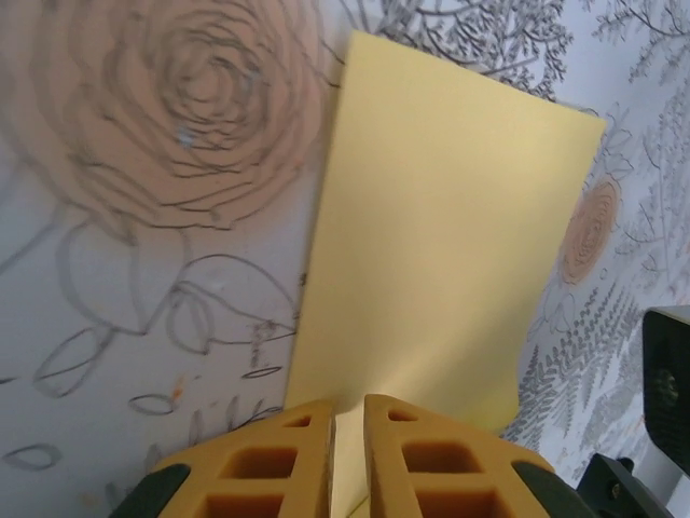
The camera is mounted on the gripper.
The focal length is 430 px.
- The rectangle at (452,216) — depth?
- Roughly 0.096 meters from the viewpoint.
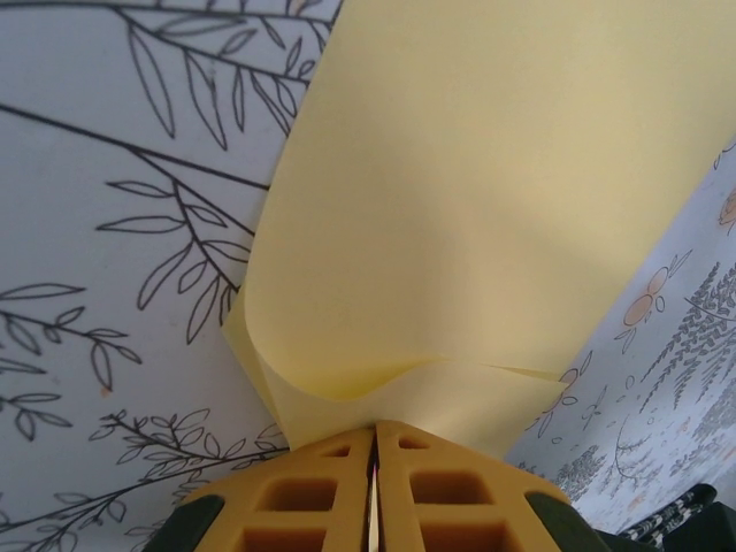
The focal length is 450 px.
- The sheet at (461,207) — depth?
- Roughly 0.074 meters from the viewpoint.
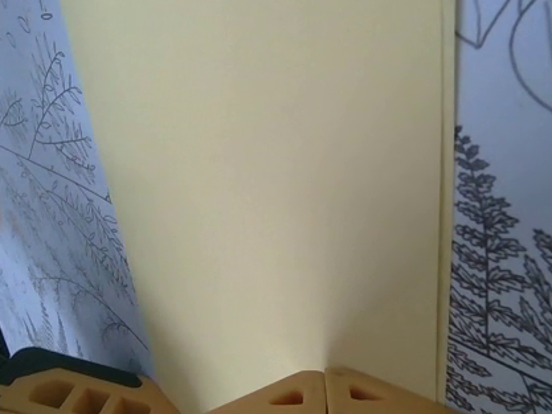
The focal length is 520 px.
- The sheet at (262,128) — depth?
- Roughly 0.084 meters from the viewpoint.
